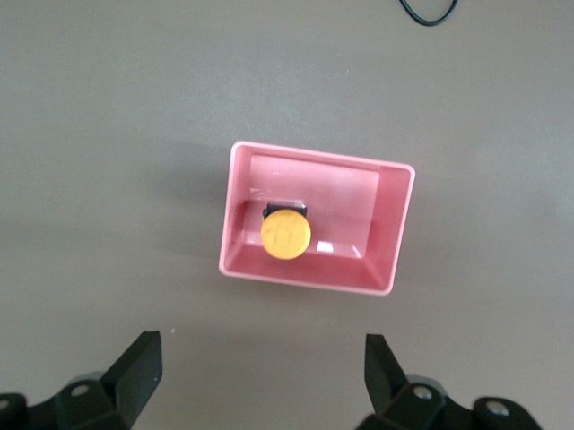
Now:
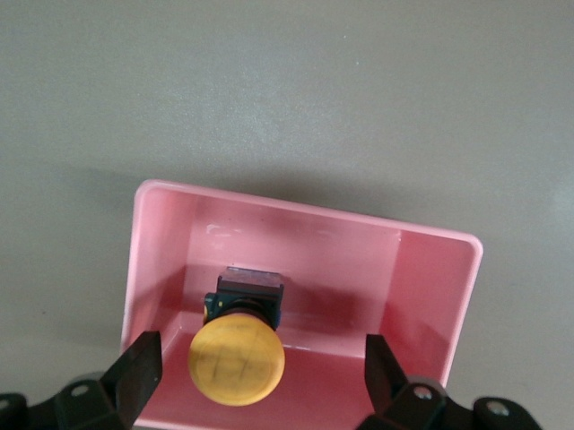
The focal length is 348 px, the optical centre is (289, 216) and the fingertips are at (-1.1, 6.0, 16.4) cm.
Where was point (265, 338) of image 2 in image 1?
[300, 219]
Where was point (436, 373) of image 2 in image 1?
[394, 247]
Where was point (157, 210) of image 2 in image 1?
[239, 159]
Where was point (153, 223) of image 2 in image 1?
[238, 166]
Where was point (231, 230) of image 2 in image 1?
[273, 179]
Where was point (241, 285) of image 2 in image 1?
[282, 205]
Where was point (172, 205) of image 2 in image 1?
[245, 157]
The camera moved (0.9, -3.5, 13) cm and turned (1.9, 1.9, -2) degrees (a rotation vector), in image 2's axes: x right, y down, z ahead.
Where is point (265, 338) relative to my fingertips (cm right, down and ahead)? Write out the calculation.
Match in image 1: (300, 219)
Lens distortion: small
Corrected for the turn = (300, 219) rotated by (-1.9, -1.9, 2) degrees = (288, 231)
Disparity in y = 231 − 338 = -107 px
Pixels from centre = 231 − 216 = 15 px
Depth = (focal length × move down − pixels from centre × move ahead) ÷ disparity = (348 × (-3.5) − 15 × 13) ÷ (-107) = (-1218 − 195) ÷ (-107) = -1413 ÷ (-107) = 13.2 cm
Right of the camera = (x − centre x) × depth ÷ focal length = (265 − 289) × 13.2 ÷ 348 = -0.9 cm
Down from the camera = (y − centre y) × depth ÷ focal length = (338 − 216) × 13.2 ÷ 348 = 4.6 cm
From the fingertips = (right, down, depth) − fingertips = (-0.9, 4.6, 13.2) − (-1.1, 6.0, 16.4) = (0.2, -1.4, -3.2) cm
If I closed now, would that point be between the fingertips? maybe
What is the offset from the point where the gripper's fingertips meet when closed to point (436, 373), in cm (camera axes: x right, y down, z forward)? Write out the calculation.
Match in image 1: (394, 247)
Lens distortion: small
Corrected for the turn = (394, 247) rotated by (-1.9, -1.9, 2) degrees = (381, 262)
Disparity in y = 262 − 373 = -111 px
Pixels from centre = 262 − 216 = 46 px
Depth = (focal length × move down − pixels from centre × move ahead) ÷ disparity = (348 × (-3.5) − 46 × 13) ÷ (-111) = (-1218 − 598) ÷ (-111) = -1816 ÷ (-111) = 16.4 cm
Right of the camera = (x − centre x) × depth ÷ focal length = (436 − 289) × 16.4 ÷ 348 = 6.9 cm
Down from the camera = (y − centre y) × depth ÷ focal length = (373 − 216) × 16.4 ÷ 348 = 7.4 cm
From the fingertips = (right, down, depth) − fingertips = (6.9, 7.4, 16.4) − (-1.1, 6.0, 16.4) = (8.0, 1.4, 0.0) cm
If I closed now, would that point be between the fingertips? no
